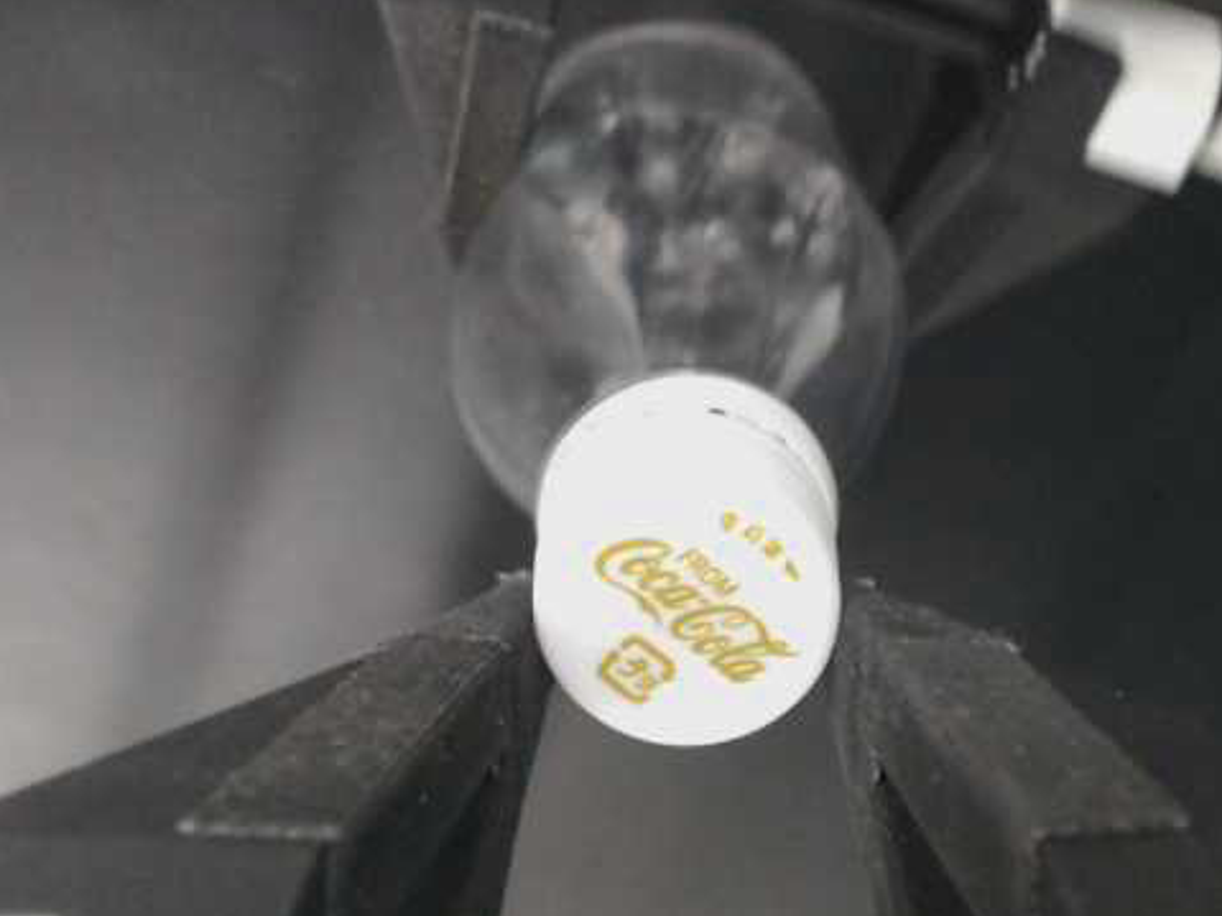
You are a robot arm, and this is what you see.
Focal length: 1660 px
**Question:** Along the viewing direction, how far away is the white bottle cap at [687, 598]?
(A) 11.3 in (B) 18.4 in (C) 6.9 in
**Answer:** C

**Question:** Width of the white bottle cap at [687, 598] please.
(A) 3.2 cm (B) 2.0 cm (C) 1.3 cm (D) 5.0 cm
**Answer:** A

